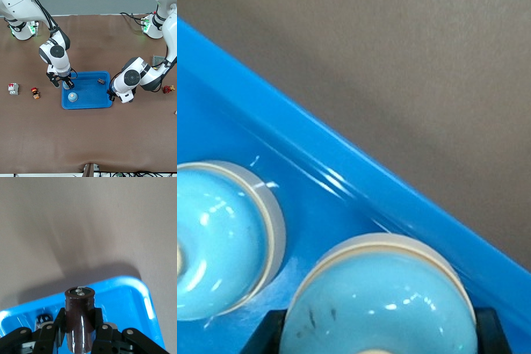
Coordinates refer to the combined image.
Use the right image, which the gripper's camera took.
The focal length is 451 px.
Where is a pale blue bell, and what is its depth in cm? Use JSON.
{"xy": [375, 341], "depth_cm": 11.3}
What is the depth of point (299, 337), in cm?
12.0
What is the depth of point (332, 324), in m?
0.116
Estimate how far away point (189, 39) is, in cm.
16.2
